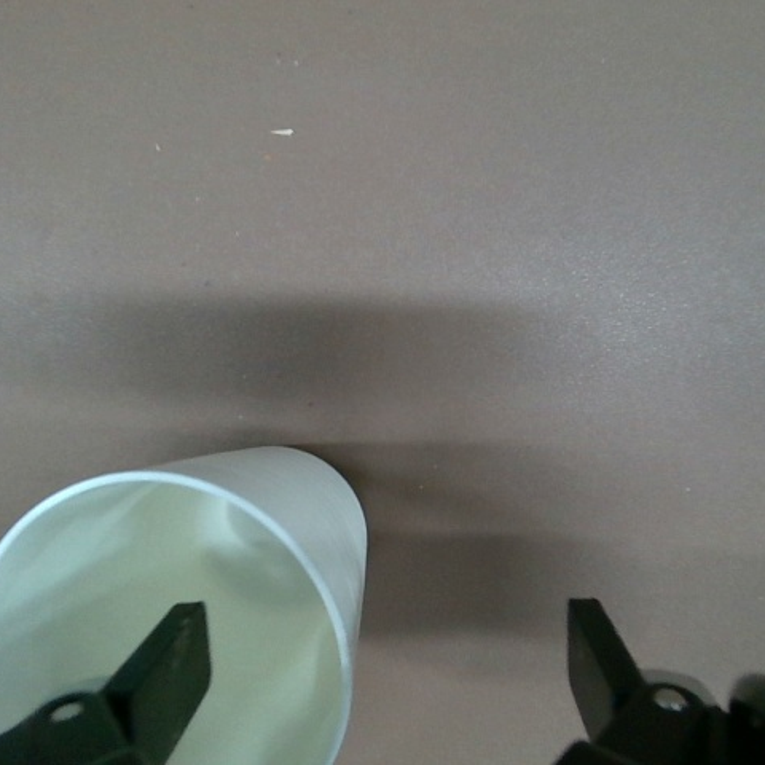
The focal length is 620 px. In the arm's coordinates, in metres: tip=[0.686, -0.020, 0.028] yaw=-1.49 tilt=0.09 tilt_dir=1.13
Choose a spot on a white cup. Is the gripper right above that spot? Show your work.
White cup: at (284, 638)
Going straight down, the gripper lands at: (387, 609)
Gap right in the image ≈ -0.032 m
Gap up in the image ≈ -0.015 m
Image right, in the arm's axes = (cos(yaw), sin(yaw)) = (cos(-1.49), sin(-1.49)) = (0.081, -0.997)
Image up, in the arm's axes = (-sin(yaw), cos(yaw)) = (0.997, 0.081)
Move = gap right · image right + gap up · image up = -0.032 · (0.081, -0.997) + (-0.015) · (0.997, 0.081) = (-0.018, 0.031) m
Goal = tip + move = (0.686, -0.020) + (-0.018, 0.031) = (0.668, 0.011) m
Distance to move = √((-0.018)² + 0.031²) = 0.036 m
Lined up (within 0.02 m)? 0.036 ≥ 0.02, so no
